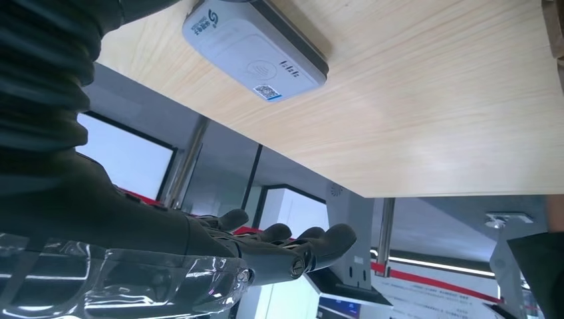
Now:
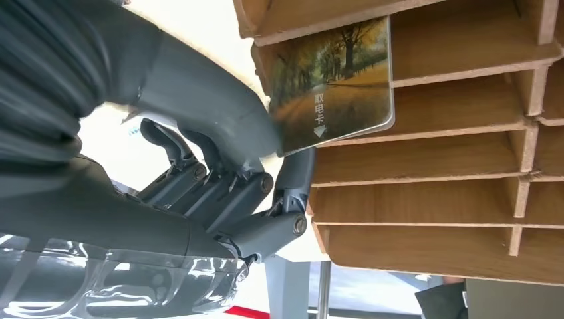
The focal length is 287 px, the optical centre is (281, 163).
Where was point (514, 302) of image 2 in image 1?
out of view
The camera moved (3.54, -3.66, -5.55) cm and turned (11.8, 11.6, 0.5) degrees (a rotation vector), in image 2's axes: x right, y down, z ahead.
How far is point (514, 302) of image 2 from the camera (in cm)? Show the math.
Same point in image 1: out of view, so can't triangulate
Depth ≈ 24.4 cm
